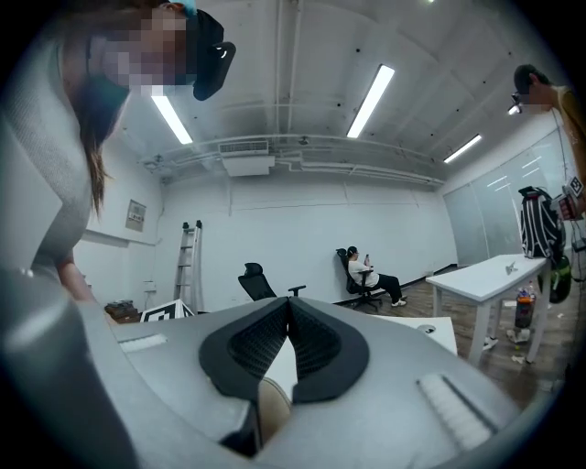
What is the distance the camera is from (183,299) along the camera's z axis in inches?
78.65

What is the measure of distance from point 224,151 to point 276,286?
8.009ft

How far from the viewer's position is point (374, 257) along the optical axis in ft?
8.348

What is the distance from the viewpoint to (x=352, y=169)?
8.158ft

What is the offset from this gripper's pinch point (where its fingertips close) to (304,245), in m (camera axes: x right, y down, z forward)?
(0.273, 0.255, 2.409)

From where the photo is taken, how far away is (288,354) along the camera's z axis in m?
0.321

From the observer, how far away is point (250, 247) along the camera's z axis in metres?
2.433

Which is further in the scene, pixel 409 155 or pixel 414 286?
pixel 409 155

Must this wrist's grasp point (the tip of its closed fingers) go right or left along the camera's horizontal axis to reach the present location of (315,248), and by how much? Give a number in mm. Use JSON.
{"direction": "right", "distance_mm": 478}

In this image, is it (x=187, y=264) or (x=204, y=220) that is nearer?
(x=187, y=264)

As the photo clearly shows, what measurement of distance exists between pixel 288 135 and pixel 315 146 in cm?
78.6

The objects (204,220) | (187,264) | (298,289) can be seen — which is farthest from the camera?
(204,220)

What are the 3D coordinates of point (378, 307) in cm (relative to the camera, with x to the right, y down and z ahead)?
(144.2, 127.3, 185.3)

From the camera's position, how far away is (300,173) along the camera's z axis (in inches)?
113.72

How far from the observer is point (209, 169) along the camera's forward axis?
101.59 inches

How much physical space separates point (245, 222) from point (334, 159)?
226.1 cm

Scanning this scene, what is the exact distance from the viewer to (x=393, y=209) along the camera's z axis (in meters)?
2.871

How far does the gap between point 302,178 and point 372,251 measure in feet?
6.951

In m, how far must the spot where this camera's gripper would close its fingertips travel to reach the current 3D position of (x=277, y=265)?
2.373

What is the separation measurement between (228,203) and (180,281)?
1.724m

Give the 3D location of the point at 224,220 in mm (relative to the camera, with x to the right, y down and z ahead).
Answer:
(-1248, -170, 2511)

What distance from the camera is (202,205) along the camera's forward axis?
2.536 metres

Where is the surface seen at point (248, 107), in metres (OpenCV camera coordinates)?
(-0.586, -1.726, 1.548)

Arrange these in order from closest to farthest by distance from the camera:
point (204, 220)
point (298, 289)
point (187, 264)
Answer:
point (298, 289), point (187, 264), point (204, 220)

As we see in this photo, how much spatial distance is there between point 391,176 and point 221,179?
3.874m

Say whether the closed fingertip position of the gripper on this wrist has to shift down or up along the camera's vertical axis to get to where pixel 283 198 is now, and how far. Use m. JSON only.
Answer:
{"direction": "up", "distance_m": 0.668}
